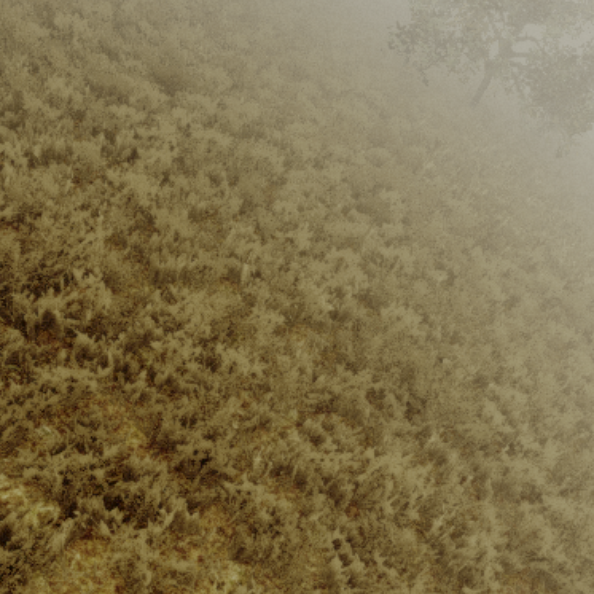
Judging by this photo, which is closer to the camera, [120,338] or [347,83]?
[120,338]

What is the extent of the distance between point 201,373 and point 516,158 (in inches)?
618

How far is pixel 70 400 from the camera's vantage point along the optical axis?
14.9ft

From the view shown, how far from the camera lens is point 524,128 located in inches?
871

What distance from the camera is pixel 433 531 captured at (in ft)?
15.7

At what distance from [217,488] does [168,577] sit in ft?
2.76

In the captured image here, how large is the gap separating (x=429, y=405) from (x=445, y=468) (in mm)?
855

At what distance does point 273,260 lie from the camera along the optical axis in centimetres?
700

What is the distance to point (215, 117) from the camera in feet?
33.3

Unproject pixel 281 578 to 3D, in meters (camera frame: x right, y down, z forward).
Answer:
(-0.11, 2.28, 4.12)

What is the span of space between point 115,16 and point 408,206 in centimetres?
739

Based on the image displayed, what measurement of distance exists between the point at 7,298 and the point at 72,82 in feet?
15.6

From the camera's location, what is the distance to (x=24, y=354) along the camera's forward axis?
15.7 ft

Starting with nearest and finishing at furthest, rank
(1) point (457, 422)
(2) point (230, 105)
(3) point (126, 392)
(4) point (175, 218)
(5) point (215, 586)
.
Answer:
(5) point (215, 586)
(3) point (126, 392)
(1) point (457, 422)
(4) point (175, 218)
(2) point (230, 105)

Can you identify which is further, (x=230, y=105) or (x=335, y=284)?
(x=230, y=105)

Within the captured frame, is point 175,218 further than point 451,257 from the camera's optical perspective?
No

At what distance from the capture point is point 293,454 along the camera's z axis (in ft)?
15.9

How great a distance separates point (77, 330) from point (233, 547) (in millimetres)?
2467

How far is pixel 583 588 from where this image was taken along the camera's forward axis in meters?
4.71

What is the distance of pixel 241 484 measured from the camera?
449 cm

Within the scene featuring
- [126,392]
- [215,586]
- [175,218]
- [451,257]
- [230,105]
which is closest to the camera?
[215,586]

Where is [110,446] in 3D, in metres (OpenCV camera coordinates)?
(-1.44, 1.18, 4.15)

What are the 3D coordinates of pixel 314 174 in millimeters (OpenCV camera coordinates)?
(370, -2271, 9477)
